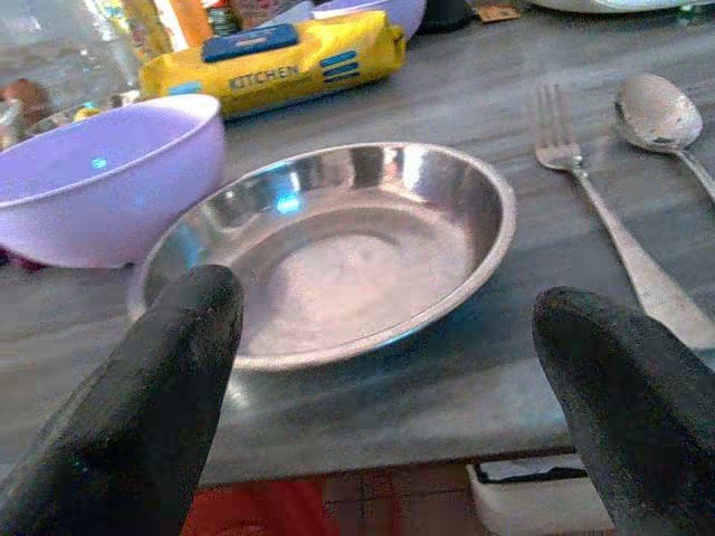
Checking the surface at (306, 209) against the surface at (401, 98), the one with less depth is the surface at (306, 209).
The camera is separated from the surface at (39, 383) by 8.0 in.
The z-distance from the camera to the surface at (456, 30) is 23.2 in.
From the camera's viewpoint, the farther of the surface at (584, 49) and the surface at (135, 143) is the surface at (584, 49).
